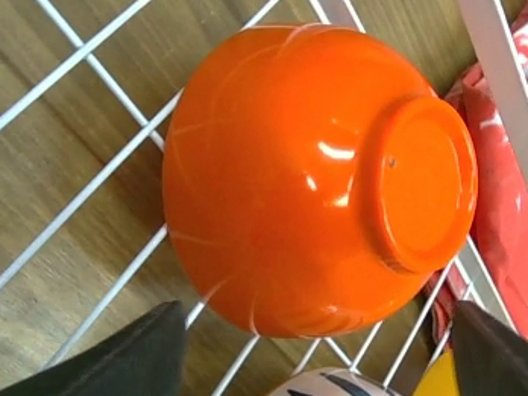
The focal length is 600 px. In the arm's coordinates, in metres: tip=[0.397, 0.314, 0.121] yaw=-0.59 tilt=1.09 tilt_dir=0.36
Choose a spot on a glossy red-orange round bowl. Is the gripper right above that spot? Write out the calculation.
Glossy red-orange round bowl: at (305, 181)
Where the gripper would land: (196, 295)
Offset right in the image ~ 0.006 m
Offset up in the image ~ 0.034 m
Image right, in the arm's axes = (cos(yaw), sin(yaw)) = (cos(-0.59), sin(-0.59)) = (0.831, -0.556)
Image up, in the arm's axes = (-sin(yaw), cos(yaw)) = (0.556, 0.831)
Move = offset right * image right + offset up * image up = 0.006 * (0.831, -0.556) + 0.034 * (0.556, 0.831) = (0.024, 0.025) m
Goal = tip + move = (0.397, 0.314) + (0.024, 0.025) = (0.421, 0.339) m
Length of the move = sqrt(0.024**2 + 0.025**2) = 0.035 m
Lined up (within 0.02 m)? 0.035 >= 0.02, so no
